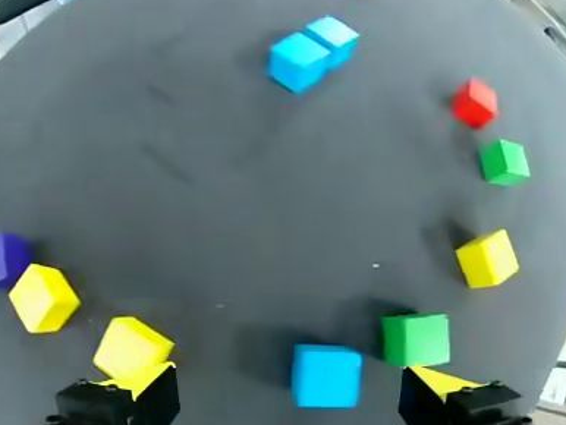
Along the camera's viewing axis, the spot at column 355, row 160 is 0.207 m out.
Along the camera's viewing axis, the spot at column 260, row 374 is 0.160 m out.
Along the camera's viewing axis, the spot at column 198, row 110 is 0.206 m out.
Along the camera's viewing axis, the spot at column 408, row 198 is 0.204 m out.
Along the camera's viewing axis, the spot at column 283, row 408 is 0.155 m out.
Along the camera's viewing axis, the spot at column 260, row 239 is 0.183 m out.
